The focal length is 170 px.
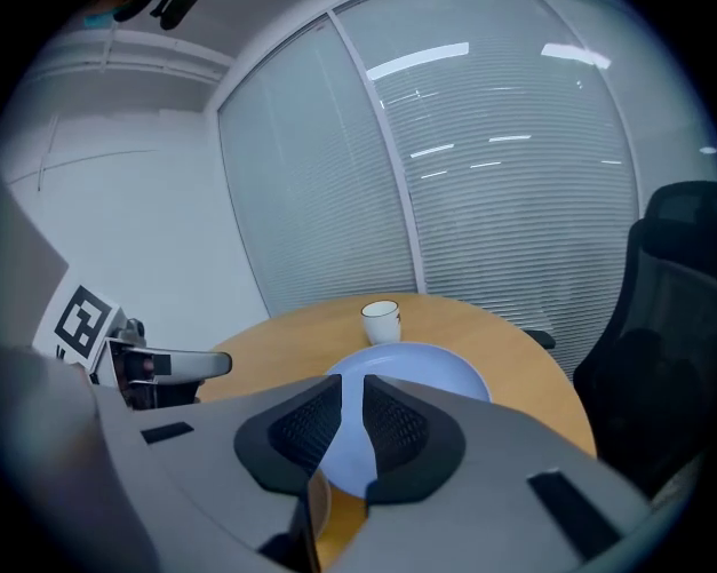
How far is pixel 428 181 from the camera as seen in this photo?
0.530 meters

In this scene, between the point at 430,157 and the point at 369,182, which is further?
the point at 369,182

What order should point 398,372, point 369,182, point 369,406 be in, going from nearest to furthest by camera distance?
point 369,406
point 398,372
point 369,182

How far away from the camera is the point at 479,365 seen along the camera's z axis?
22.2 cm

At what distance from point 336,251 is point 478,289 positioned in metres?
0.616

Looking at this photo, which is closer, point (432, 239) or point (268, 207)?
point (432, 239)

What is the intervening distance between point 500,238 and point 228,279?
133.2cm

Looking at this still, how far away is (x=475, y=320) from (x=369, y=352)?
240mm

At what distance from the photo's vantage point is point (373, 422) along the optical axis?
0.297 feet

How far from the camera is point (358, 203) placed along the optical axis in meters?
0.662

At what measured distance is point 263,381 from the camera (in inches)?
12.61

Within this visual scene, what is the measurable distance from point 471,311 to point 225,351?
2.546 ft

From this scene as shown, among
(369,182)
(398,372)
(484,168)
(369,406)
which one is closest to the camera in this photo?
(369,406)

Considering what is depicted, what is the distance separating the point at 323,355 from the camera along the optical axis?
1.228 feet

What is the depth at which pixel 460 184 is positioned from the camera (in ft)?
1.614

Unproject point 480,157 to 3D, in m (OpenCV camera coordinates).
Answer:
(0.410, -0.435, 0.427)

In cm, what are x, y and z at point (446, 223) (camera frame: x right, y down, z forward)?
(31.4, -22.5, 55.8)

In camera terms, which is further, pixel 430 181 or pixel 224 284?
pixel 224 284

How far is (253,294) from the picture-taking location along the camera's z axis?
1025mm

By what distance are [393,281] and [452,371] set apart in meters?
0.524

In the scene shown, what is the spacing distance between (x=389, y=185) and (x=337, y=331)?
550mm

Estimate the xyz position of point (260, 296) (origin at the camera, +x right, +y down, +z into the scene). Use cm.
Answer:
(-66.0, 6.9, 107.0)

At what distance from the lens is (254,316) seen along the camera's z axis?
1.014 meters
